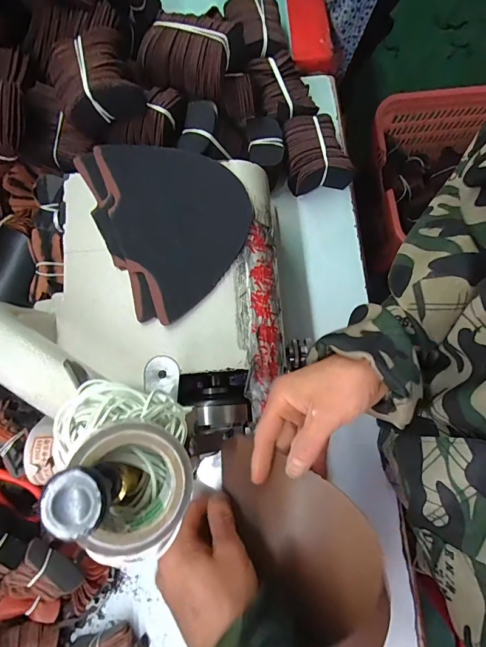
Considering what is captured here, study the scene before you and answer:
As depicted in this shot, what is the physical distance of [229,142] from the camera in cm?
46.0

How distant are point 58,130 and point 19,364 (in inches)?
12.60

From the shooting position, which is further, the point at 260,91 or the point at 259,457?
the point at 260,91

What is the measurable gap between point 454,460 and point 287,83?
0.503 m

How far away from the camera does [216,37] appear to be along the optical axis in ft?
1.339

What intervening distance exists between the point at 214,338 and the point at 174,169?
0.603 feet

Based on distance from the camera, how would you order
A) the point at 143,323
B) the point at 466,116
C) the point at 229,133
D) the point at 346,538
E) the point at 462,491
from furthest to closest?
the point at 466,116 → the point at 229,133 → the point at 143,323 → the point at 346,538 → the point at 462,491

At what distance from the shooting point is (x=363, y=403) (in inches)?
10.70

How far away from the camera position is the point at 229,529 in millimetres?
282

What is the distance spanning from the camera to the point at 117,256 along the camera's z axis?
14.55 inches

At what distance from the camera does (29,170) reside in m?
0.480

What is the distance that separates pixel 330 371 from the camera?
0.287 meters

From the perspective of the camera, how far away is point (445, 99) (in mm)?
1047

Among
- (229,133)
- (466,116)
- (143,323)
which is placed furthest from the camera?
(466,116)

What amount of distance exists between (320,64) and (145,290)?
0.467m

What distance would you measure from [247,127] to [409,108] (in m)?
0.822

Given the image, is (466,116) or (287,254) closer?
(287,254)

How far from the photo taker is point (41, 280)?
0.397 meters

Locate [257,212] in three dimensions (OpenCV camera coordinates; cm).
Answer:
(1.6, -11.8, 38.7)

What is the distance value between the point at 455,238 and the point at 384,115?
3.202 feet

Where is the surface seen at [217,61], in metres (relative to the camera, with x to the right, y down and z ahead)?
(-0.029, -0.293, 0.411)

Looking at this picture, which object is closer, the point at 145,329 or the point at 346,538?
the point at 346,538

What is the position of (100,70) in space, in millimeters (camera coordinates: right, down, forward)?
(-144, -257, 371)
